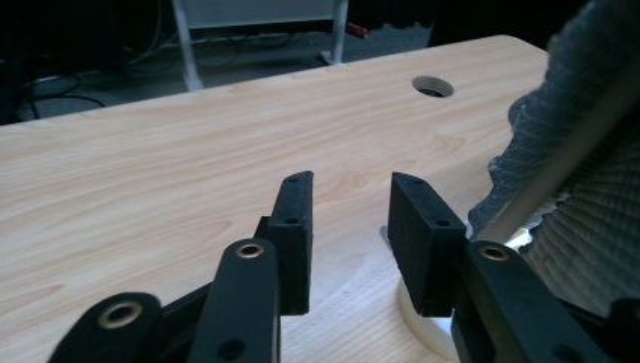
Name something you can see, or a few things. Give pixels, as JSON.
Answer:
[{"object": "cloth", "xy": [574, 174]}]

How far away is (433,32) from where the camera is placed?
1321 millimetres

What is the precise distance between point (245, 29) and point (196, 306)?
203.0 centimetres

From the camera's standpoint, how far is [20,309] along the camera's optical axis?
0.568 feet

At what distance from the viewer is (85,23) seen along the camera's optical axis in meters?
1.164

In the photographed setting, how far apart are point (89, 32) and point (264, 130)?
1.284 metres

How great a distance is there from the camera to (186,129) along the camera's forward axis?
289 millimetres

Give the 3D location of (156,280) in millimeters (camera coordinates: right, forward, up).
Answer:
(-96, 190, -57)

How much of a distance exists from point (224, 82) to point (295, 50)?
20.19 inches

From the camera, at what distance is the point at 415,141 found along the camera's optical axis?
30.7 cm

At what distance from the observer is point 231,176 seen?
25.5 centimetres

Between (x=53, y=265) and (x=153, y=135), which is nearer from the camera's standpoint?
(x=53, y=265)

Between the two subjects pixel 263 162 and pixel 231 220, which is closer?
pixel 231 220

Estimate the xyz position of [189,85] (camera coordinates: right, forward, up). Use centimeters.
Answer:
(-57.8, 144.1, 42.5)

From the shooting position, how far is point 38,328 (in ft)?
0.549

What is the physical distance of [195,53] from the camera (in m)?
1.719

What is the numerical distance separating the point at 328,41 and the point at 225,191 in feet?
6.355

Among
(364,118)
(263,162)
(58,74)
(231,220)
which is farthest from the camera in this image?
(58,74)
